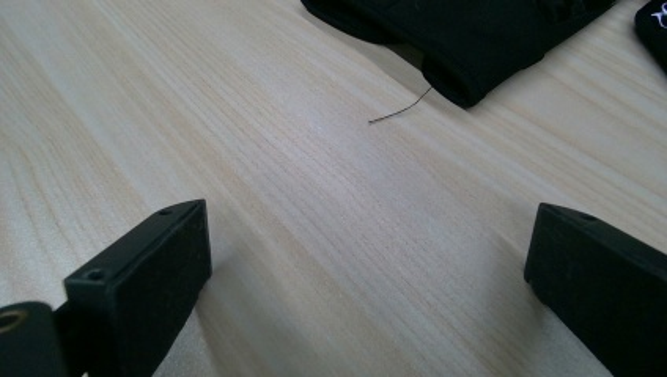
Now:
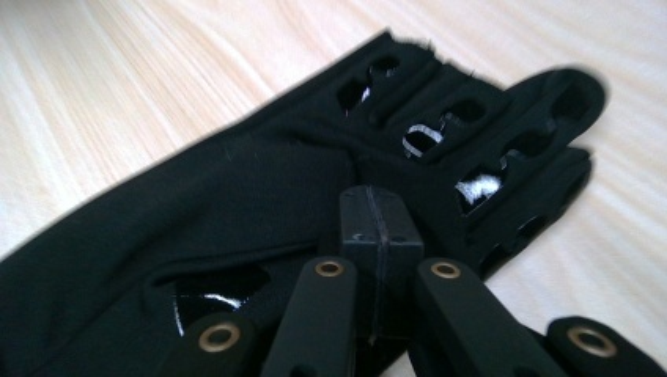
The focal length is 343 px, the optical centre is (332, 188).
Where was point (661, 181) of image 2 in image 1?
out of view
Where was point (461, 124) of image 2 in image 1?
out of view
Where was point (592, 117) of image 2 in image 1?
out of view
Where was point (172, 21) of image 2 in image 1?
out of view
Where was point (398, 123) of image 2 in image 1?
out of view
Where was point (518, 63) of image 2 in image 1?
out of view
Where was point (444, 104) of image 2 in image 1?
out of view
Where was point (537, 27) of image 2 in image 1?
out of view
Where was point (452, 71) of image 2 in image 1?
out of view
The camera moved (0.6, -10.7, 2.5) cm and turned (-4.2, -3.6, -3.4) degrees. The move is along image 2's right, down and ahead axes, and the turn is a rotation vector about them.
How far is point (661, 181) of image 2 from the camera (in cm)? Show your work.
Match in image 1: out of view, so can't triangulate
Depth by eye ≈ 12.5 cm
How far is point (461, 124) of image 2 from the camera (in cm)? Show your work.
Match in image 1: out of view, so can't triangulate
Depth by eye ≈ 12.3 cm
